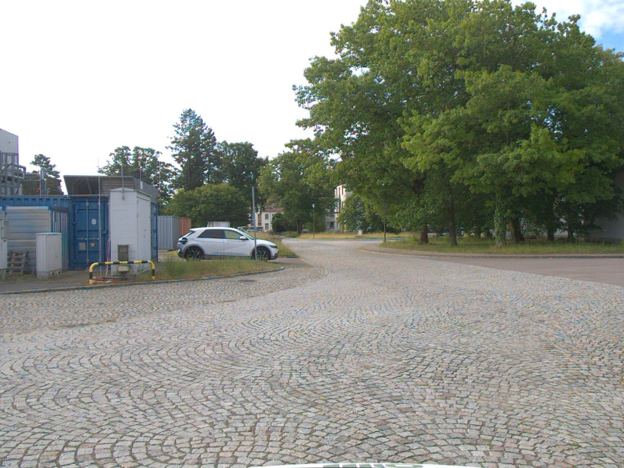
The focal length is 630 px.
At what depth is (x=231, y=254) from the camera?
28.6m

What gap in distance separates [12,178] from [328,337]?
73.1ft

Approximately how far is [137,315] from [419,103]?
2804cm

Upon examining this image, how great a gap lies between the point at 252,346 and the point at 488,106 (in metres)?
25.2

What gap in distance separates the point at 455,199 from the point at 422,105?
6.13 m

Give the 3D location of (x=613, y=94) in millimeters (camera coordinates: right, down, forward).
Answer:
(16318, -7203, 33360)

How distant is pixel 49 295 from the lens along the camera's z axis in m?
16.7

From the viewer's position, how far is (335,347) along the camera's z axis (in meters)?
8.17

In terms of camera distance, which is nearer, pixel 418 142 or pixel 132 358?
pixel 132 358

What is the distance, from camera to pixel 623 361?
7.42 meters

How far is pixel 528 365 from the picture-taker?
23.9ft

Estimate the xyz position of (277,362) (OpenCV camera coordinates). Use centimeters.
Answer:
(-39, 142, 731)

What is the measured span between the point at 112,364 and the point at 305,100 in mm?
41719

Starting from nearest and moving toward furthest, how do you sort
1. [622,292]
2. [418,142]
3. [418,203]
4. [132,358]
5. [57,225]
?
1. [132,358]
2. [622,292]
3. [57,225]
4. [418,142]
5. [418,203]

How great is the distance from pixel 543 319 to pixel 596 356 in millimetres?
2750

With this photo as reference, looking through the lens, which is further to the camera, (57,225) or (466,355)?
(57,225)

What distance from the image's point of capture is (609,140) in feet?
101

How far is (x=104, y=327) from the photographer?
1125 centimetres

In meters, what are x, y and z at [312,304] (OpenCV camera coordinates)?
(0.01, 1.37, 12.90)

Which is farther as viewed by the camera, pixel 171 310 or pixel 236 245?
pixel 236 245

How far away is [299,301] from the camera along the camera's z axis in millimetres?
13798

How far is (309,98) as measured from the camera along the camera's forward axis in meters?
47.6

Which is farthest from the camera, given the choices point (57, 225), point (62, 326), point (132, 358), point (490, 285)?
point (57, 225)
